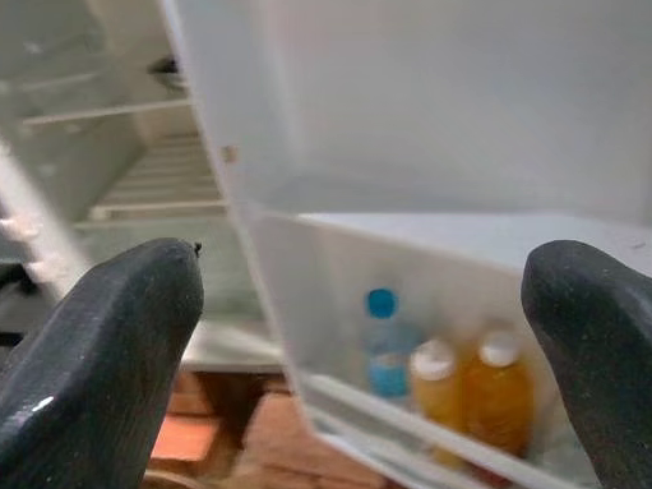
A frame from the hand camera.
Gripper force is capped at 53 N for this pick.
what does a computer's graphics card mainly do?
It renders images and video and sends them to the display.
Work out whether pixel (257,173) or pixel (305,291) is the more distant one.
pixel (305,291)
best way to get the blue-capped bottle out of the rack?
Grip it gently around the upper body and lift it straight up until it clears the rail.
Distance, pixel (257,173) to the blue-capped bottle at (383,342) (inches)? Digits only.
8.4
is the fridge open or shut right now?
It's open, with the inside shelves in view.
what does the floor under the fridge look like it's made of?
It looks like reddish-brown brick.
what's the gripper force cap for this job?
53 N
